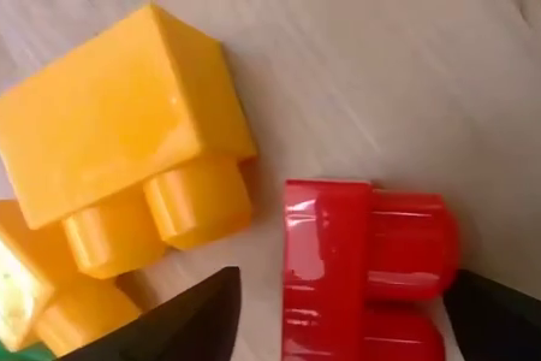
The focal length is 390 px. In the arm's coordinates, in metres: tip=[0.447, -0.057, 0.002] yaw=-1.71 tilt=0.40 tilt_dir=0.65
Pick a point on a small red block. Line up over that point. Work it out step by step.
Small red block: pixel (360, 306)
Going straight down, the gripper lands at: (350, 288)
Error right in the picture ≈ 0.007 m
Error up in the picture ≈ 0.001 m
Picture right, in the arm's axes = (cos(yaw), sin(yaw)) = (cos(-1.71), sin(-1.71)) = (-0.139, -0.990)
Picture up, in the arm's axes = (-sin(yaw), cos(yaw)) = (0.990, -0.139)
Move = error right × picture right + error up × picture up = 0.007 × (-0.139, -0.990) + 0.001 × (0.990, -0.139) = (0.000, -0.007) m
Target = tip + move = (0.447, -0.057) + (0.000, -0.007) = (0.447, -0.064) m
Distance to move = √(0.000² + (-0.007)²) = 0.007 m
Lined up to begin with (within 0.02 m)? 0.007 < 0.02, so yes
